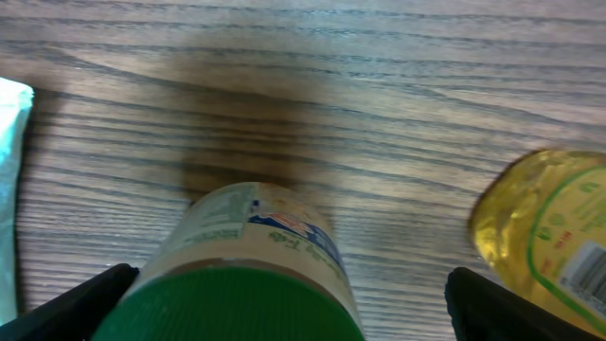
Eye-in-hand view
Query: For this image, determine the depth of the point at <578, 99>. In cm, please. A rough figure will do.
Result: 12 centimeters
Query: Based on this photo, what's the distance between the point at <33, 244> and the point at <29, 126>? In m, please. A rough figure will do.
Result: 0.05 meters
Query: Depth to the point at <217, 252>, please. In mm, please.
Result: 70 millimeters
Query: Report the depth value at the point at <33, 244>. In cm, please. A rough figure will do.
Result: 13 centimeters
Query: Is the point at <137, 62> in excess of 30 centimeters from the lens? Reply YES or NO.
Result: NO
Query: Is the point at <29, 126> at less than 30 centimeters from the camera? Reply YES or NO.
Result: YES
